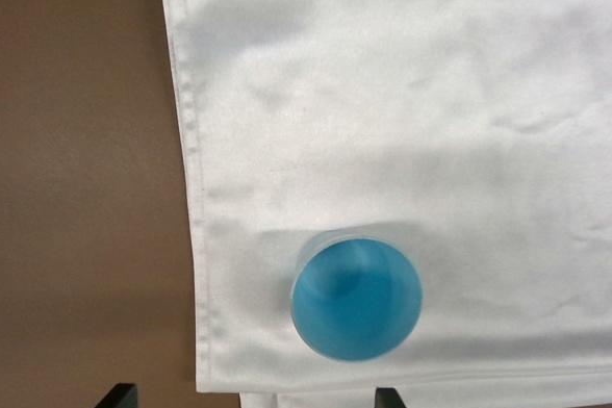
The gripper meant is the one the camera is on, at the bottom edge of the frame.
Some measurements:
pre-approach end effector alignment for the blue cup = right: 7 centimeters, up: 2 centimeters
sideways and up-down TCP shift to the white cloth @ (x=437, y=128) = right: 12 centimeters, up: 14 centimeters
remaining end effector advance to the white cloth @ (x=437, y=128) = 14 centimeters
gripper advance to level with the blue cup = 15 centimeters
